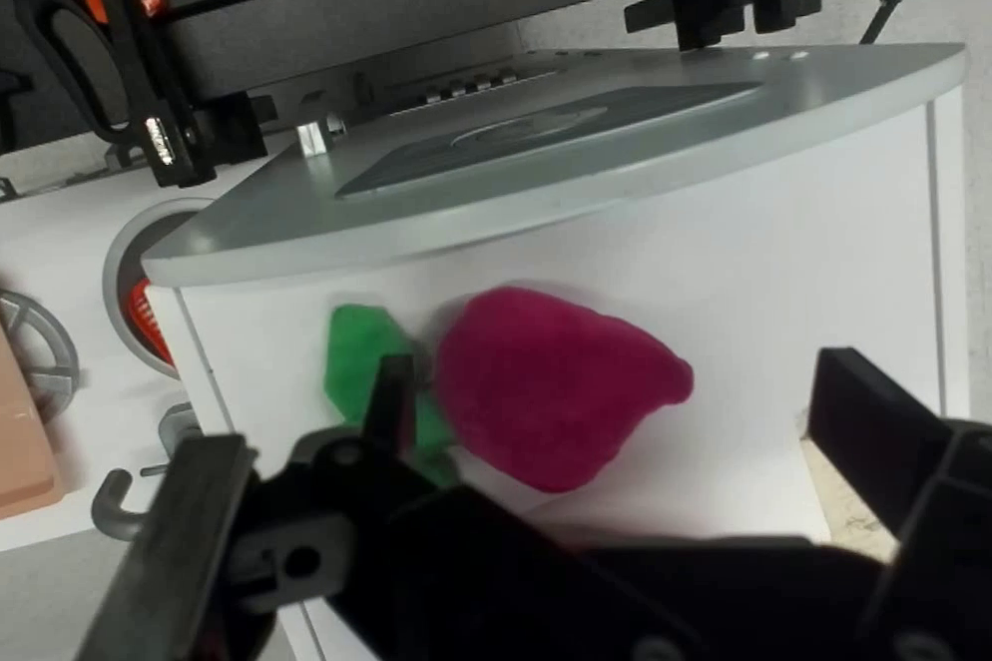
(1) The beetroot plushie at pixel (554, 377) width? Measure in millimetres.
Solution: 58 millimetres, roughly.
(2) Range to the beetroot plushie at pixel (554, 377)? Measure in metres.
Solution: It's roughly 0.196 metres from the lens.
